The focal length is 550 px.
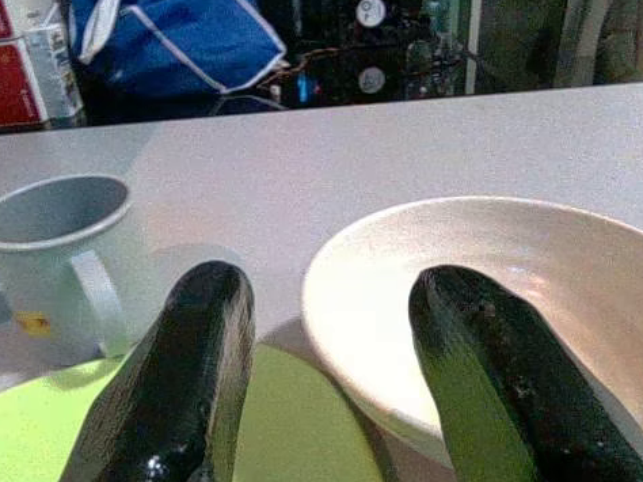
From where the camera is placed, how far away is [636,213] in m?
0.397

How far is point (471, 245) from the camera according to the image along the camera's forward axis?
280 mm

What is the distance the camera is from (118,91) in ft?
2.392

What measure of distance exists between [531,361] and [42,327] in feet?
0.850

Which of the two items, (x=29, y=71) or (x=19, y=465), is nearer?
(x=19, y=465)

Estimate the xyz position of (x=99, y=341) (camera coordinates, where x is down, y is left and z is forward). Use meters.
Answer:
(0.049, 0.108, 0.261)

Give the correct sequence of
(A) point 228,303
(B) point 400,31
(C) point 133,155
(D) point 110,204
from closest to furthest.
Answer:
(A) point 228,303 < (D) point 110,204 < (C) point 133,155 < (B) point 400,31

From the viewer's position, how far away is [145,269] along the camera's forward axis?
28.5 cm

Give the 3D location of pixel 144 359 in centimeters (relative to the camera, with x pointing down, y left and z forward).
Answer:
(1.5, 2.2, 6.8)

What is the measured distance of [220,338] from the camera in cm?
7.2

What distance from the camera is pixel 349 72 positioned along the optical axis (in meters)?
0.933

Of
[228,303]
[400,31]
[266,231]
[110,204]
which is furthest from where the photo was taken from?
[400,31]

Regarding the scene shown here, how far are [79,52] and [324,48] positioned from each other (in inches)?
15.67

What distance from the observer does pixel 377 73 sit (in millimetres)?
936

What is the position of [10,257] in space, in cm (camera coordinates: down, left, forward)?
(0.7, 14.3, 24.2)

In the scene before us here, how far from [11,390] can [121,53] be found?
1.813 ft

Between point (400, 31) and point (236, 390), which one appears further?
point (400, 31)

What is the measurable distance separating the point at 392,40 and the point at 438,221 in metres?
0.709

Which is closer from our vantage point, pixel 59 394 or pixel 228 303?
pixel 228 303

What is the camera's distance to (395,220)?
275 mm

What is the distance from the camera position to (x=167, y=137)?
1.913 ft

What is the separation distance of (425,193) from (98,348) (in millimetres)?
275
